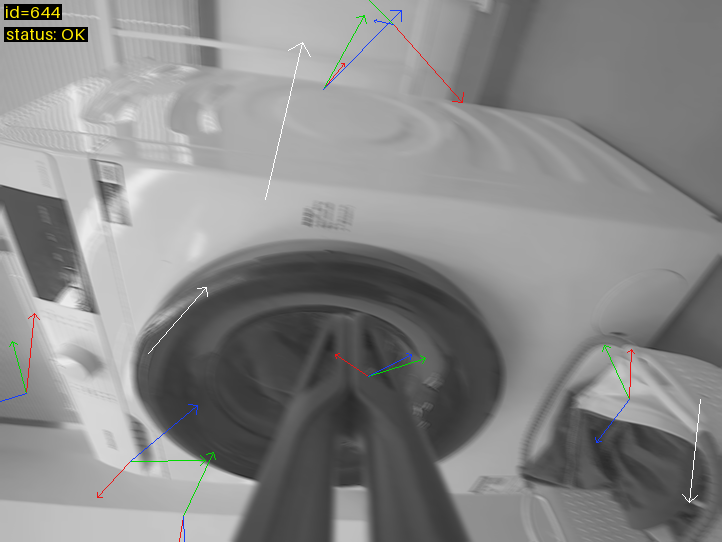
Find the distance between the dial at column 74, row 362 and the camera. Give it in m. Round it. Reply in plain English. Approximately 0.49 m.
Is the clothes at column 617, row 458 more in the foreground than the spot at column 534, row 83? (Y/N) Y
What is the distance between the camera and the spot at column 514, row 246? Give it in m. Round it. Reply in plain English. Approximately 0.44 m.
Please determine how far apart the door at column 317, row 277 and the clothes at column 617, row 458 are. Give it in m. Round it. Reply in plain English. Straight line: 0.38 m.
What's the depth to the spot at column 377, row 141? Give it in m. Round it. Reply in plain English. It's roughly 0.54 m from the lens.
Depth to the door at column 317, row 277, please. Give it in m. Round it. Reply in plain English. Roughly 0.39 m.
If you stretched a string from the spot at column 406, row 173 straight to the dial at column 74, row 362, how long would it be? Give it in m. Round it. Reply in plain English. Around 0.47 m.
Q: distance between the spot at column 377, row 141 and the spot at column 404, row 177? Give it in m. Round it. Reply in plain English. Best guess: 0.12 m.
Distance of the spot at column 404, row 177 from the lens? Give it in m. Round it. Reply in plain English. 0.44 m from the camera.
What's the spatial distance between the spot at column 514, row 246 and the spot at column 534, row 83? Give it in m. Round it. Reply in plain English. 0.71 m or so.
